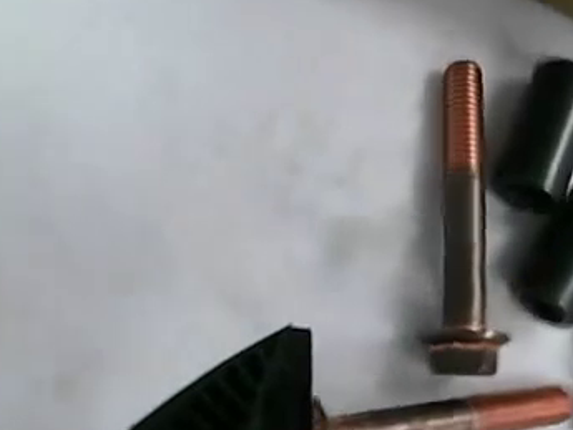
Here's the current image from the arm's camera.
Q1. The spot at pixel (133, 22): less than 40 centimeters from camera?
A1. yes

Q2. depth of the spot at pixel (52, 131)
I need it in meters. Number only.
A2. 0.16

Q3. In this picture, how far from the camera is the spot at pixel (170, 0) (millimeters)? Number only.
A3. 173

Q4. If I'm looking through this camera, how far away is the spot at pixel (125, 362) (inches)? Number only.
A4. 6

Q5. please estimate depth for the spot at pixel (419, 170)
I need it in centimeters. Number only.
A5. 18

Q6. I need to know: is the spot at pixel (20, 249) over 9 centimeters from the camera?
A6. yes

